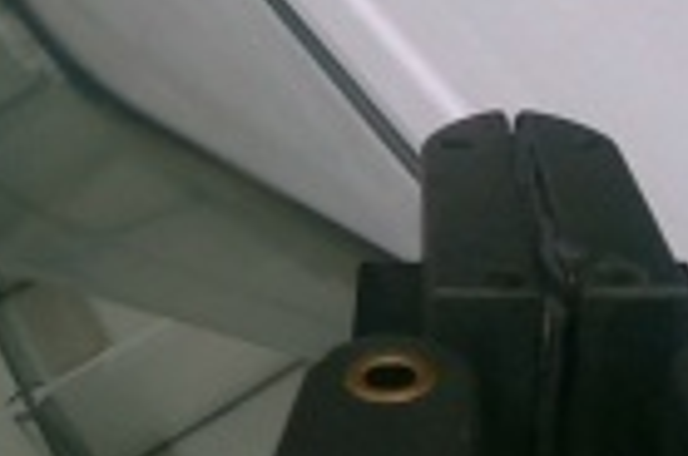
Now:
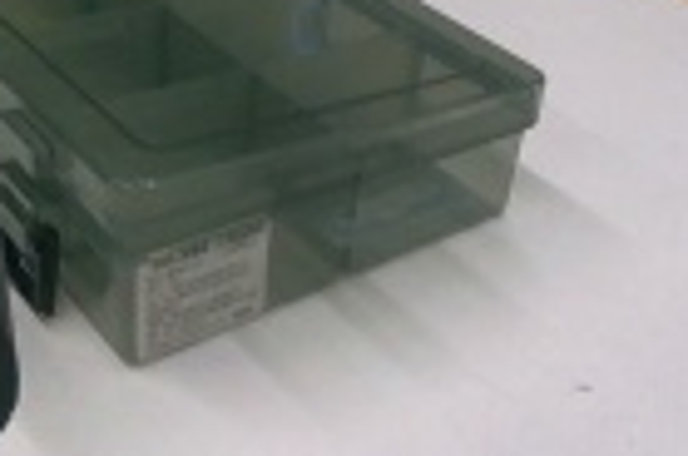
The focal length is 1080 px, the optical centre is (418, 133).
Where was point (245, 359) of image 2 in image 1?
out of view
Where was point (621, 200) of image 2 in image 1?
out of view
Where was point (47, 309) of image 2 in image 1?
out of view
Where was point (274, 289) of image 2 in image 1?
out of view
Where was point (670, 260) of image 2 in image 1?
out of view
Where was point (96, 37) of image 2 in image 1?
out of view
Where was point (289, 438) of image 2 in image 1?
out of view
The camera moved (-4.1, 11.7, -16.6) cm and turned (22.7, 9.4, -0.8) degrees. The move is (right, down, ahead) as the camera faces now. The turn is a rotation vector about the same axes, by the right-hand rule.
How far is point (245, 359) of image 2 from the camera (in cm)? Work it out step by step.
Match in image 1: out of view, so can't triangulate
Depth by eye ≈ 25.9 cm
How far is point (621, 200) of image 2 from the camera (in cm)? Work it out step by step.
Match in image 1: out of view, so can't triangulate
Depth by eye ≈ 34.3 cm
